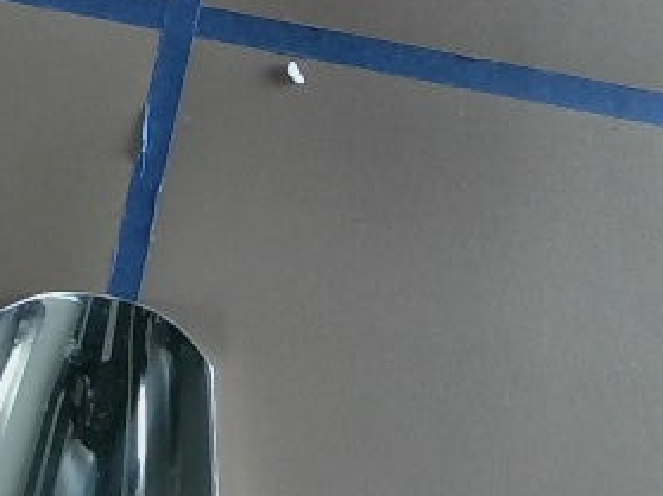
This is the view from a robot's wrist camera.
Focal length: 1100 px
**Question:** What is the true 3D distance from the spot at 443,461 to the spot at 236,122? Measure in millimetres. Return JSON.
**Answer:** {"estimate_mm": 121}

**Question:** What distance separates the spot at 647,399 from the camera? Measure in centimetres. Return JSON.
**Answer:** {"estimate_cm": 35}

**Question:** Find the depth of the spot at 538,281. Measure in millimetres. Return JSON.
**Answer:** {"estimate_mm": 348}

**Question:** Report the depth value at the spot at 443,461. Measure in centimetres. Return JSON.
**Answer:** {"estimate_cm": 34}

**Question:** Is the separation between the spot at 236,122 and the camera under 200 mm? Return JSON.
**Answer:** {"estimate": false}

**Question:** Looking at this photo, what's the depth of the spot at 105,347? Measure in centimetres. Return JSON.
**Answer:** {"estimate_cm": 32}

